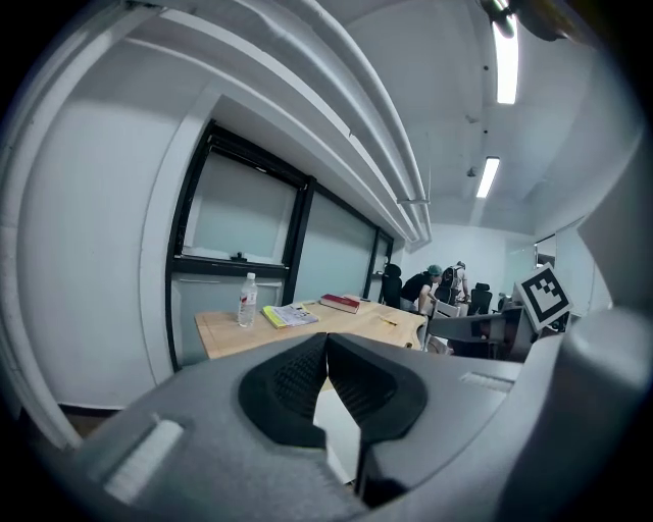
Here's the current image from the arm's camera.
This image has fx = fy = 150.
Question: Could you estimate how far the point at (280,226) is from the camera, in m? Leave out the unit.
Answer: 1.27

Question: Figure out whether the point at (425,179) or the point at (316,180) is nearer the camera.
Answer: point at (316,180)

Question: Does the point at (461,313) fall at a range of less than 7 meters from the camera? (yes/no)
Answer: yes

